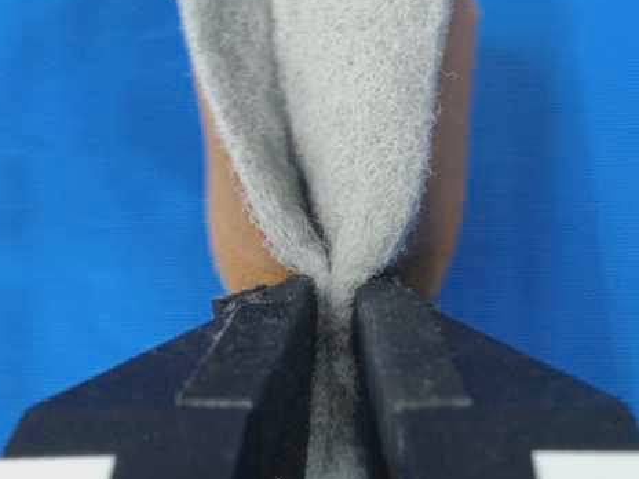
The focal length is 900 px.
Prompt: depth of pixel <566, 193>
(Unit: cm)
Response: Roughly 18.4 centimetres.

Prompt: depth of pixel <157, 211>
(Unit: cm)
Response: Roughly 19.2 centimetres.

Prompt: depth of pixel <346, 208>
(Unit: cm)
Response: Roughly 15.5 centimetres.

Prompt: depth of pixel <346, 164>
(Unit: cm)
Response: Roughly 15.7 centimetres.

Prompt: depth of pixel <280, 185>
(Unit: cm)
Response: Roughly 15.8 centimetres.

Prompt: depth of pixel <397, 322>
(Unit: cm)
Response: Roughly 11.1 centimetres.

